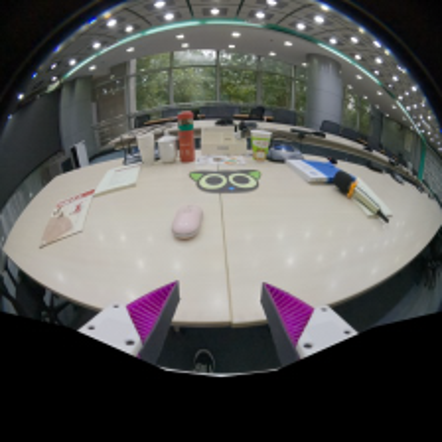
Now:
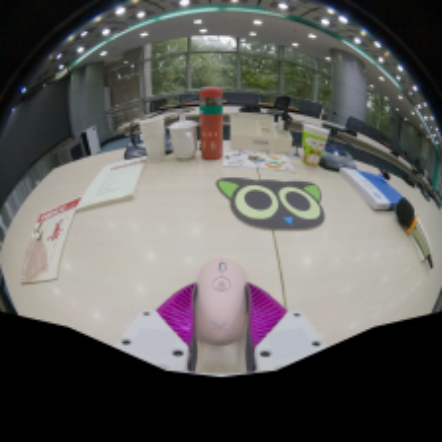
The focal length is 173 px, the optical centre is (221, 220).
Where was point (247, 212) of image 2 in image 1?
[206, 186]
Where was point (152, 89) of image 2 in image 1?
[137, 105]
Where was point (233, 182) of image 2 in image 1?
[200, 173]
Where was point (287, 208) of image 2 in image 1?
[232, 183]
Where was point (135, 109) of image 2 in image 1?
[120, 125]
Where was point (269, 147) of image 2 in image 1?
[229, 151]
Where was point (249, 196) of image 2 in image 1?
[208, 179]
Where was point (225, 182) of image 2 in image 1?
[195, 173]
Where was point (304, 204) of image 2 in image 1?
[245, 180]
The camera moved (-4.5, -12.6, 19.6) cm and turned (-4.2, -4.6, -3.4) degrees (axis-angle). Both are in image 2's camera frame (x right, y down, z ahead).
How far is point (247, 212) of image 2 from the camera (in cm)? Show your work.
Same point in image 1: (206, 186)
Lens distortion: small
With the camera's turn undone = (206, 186) rotated by (4.2, 4.6, 3.4) degrees = (222, 172)
Disparity in y = 172 − 212 = -40 px
Pixels from centre = 172 − 220 = -48 px
Depth = (focal length × move down − pixels from centre × move ahead) / disparity = (173 × (-12.6) − (-48) × 19.6) / (-40) = (-2179.8 − (-940.8)) / (-40) = -1239 / (-40) = 31.0 cm
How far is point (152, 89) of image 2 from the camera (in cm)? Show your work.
Same point in image 1: (137, 105)
Lens distortion: too large to triangulate
Estimated depth ≈ 367.9 cm
